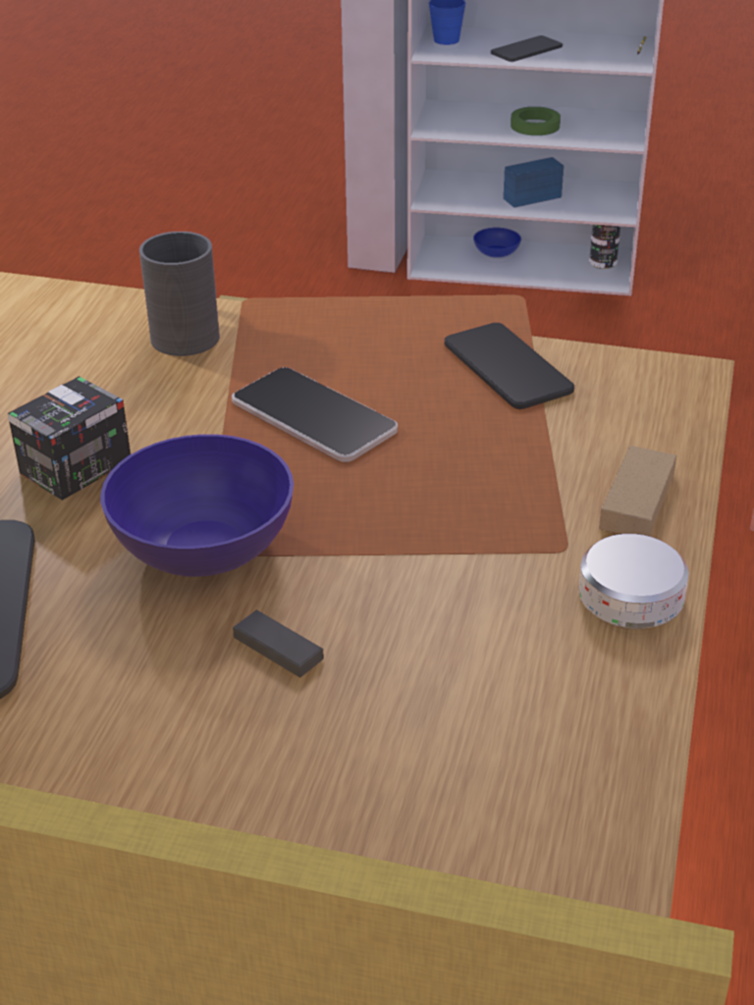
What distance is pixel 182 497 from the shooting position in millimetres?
1246

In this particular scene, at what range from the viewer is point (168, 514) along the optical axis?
123.7 centimetres

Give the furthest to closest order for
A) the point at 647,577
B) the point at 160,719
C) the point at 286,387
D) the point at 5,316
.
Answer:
1. the point at 5,316
2. the point at 286,387
3. the point at 647,577
4. the point at 160,719

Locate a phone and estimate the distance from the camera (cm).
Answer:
(315, 414), 136.2 cm

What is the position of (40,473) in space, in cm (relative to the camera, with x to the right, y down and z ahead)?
(-30.1, -2.6, 127.4)

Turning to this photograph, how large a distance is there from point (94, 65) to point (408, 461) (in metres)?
3.575

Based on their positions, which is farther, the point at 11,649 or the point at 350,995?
the point at 11,649

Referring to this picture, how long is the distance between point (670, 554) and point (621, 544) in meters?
0.039

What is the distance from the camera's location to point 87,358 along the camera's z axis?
4.808 ft

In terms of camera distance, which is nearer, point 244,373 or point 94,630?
point 94,630

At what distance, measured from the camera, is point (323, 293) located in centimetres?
329.4

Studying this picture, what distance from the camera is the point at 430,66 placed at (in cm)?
326.3

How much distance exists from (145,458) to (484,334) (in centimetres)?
42.2

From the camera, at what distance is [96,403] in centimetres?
127.3

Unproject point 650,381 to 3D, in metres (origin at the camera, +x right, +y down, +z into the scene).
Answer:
(0.272, -0.121, 1.419)

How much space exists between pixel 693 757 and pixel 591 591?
1104mm

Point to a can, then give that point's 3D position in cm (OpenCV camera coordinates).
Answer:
[633, 581], at (20.2, 6.2, 112.1)

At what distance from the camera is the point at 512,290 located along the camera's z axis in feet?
10.824

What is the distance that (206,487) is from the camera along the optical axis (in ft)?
4.102
